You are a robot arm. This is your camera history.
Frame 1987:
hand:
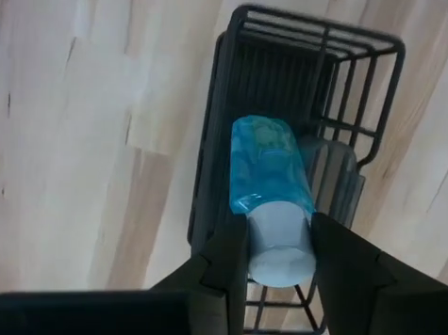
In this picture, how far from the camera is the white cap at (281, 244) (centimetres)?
That's 9.1 cm.
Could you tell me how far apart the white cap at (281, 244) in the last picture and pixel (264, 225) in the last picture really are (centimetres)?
approx 1.0 cm
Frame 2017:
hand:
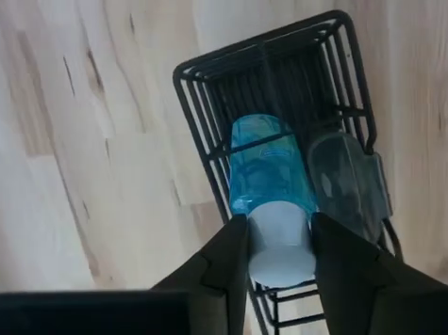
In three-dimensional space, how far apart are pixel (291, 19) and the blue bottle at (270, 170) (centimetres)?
I'd say 13.6 cm.
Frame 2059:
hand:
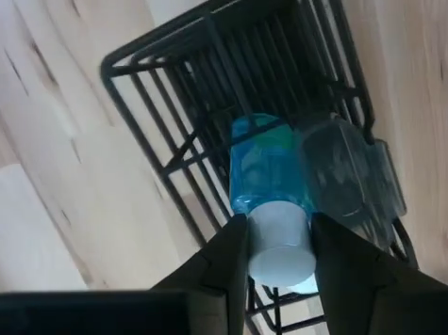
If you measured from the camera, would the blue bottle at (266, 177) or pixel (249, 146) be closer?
The blue bottle at (266, 177) is closer to the camera.
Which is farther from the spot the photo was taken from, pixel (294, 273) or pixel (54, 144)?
Pixel (54, 144) is farther.
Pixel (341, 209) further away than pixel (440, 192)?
no
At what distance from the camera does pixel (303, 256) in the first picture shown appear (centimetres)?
Approximately 9.1 cm.
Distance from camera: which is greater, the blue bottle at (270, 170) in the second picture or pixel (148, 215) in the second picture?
It's pixel (148, 215) in the second picture.
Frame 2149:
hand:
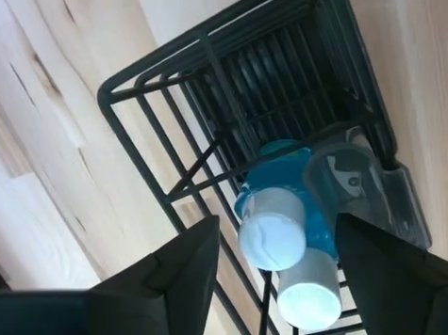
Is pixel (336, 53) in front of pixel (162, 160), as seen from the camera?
yes
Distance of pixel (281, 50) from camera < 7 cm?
no
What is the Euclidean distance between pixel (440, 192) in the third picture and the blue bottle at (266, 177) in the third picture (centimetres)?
approx 16.0 cm
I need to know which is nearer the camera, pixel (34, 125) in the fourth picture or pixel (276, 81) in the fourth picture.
The nearer one is pixel (276, 81) in the fourth picture.
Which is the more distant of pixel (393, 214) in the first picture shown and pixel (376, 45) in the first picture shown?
That would be pixel (393, 214) in the first picture shown.
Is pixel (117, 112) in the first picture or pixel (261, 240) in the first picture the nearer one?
Pixel (261, 240) in the first picture is nearer.
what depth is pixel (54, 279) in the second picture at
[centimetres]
It's roughly 28.5 cm from the lens.
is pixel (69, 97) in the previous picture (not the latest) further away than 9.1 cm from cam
yes
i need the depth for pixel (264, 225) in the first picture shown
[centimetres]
That's 9.8 cm.
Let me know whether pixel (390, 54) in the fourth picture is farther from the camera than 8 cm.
yes
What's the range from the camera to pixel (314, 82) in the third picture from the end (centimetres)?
Looks like 20.2 cm.
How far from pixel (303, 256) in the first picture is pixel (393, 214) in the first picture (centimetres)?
approx 20.3 cm
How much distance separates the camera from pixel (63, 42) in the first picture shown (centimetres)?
Maybe 21.2 cm.
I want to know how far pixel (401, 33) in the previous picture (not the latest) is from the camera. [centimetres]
Somewhere near 17.5 cm.
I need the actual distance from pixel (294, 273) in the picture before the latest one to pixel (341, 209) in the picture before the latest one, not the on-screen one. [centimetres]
It's about 5.2 cm.
